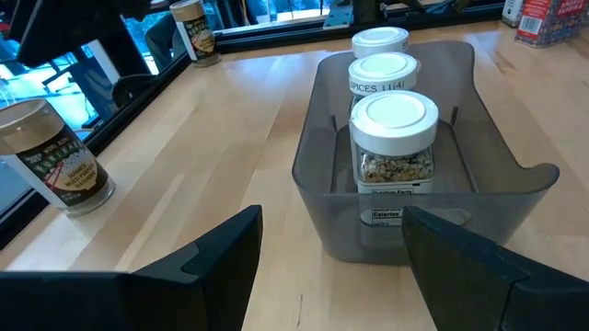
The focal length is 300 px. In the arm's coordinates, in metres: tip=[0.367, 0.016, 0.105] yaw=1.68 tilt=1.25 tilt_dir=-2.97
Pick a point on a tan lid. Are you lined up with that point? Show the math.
Tan lid: pixel (31, 122)
Spot straight below the gripper: below the picture
Gap right in the picture ≈ -0.244 m
Gap up in the picture ≈ 0.150 m
Picture right, in the arm's axes = (cos(yaw), sin(yaw)) = (cos(1.68), sin(1.68)) = (-0.109, 0.994)
Picture up, in the arm's axes = (-sin(yaw), cos(yaw)) = (-0.994, -0.109)
Move = gap right · picture right + gap up · picture up = -0.244 · (-0.109, 0.994) + 0.150 · (-0.994, -0.109) = (-0.123, -0.259) m
New position = tip + move = (0.367, 0.016) + (-0.123, -0.259) = (0.244, -0.243) m
Distance to move = √((-0.123)² + (-0.259)²) = 0.287 m
Lined up (within 0.02 m)? 0.287 ≥ 0.02, so no
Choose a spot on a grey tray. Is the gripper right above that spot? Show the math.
Grey tray: pixel (483, 182)
Spot straight below the gripper: below the picture
Gap right in the picture ≈ 0.127 m
Gap up in the picture ≈ 0.109 m
Picture right, in the arm's axes = (cos(yaw), sin(yaw)) = (cos(1.68), sin(1.68)) = (-0.109, 0.994)
Picture up, in the arm's axes = (-sin(yaw), cos(yaw)) = (-0.994, -0.109)
Move = gap right · picture right + gap up · picture up = 0.127 · (-0.109, 0.994) + 0.109 · (-0.994, -0.109) = (-0.122, 0.114) m
New position = tip + move = (0.367, 0.016) + (-0.122, 0.114) = (0.245, 0.130) m
Distance to move = √((-0.122)² + 0.114²) = 0.167 m
Lined up (within 0.02 m)? 0.167 ≥ 0.02, so no
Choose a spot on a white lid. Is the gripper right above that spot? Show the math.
White lid: pixel (393, 118)
Spot straight below the gripper: below the picture
Gap right in the picture ≈ 0.040 m
Gap up in the picture ≈ 0.062 m
Picture right, in the arm's axes = (cos(yaw), sin(yaw)) = (cos(1.68), sin(1.68)) = (-0.109, 0.994)
Picture up, in the arm's axes = (-sin(yaw), cos(yaw)) = (-0.994, -0.109)
Move = gap right · picture right + gap up · picture up = 0.040 · (-0.109, 0.994) + 0.062 · (-0.994, -0.109) = (-0.066, 0.033) m
New position = tip + move = (0.367, 0.016) + (-0.066, 0.033) = (0.301, 0.049) m
Distance to move = √((-0.066)² + 0.033²) = 0.074 m
Lined up (within 0.02 m)? 0.074 ≥ 0.02, so no
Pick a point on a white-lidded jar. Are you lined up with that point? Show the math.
White-lidded jar: pixel (383, 39)
Spot straight below the gripper: below the picture
Gap right in the picture ≈ 0.059 m
Gap up in the picture ≈ 0.169 m
Picture right, in the arm's axes = (cos(yaw), sin(yaw)) = (cos(1.68), sin(1.68)) = (-0.109, 0.994)
Picture up, in the arm's axes = (-sin(yaw), cos(yaw)) = (-0.994, -0.109)
Move = gap right · picture right + gap up · picture up = 0.059 · (-0.109, 0.994) + 0.169 · (-0.994, -0.109) = (-0.174, 0.040) m
New position = tip + move = (0.367, 0.016) + (-0.174, 0.040) = (0.193, 0.056) m
Distance to move = √((-0.174)² + 0.040²) = 0.179 m
Lined up (within 0.02 m)? 0.179 ≥ 0.02, so no
